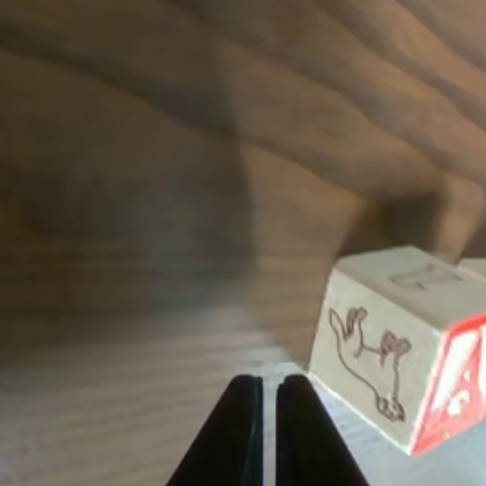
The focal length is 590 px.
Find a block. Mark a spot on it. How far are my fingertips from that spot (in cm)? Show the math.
Where the fingertips would meet: pixel (260, 405), depth ≈ 9.5 cm
Block: pixel (416, 323), depth ≈ 11.1 cm
Ahead = object depth - fingertip depth = 11.1 - 9.5 = 1.6 cm
Right of the fingertips ≈ 2.9 cm
Down from the fingertips ≈ -1.0 cm
Total distance = √(ahead² + right² + down²) = √(1.6² + 2.9² + (-1.0)²) = 3.5 cm
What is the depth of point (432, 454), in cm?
20.4
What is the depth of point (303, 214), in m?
0.117
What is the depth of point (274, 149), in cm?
10.6
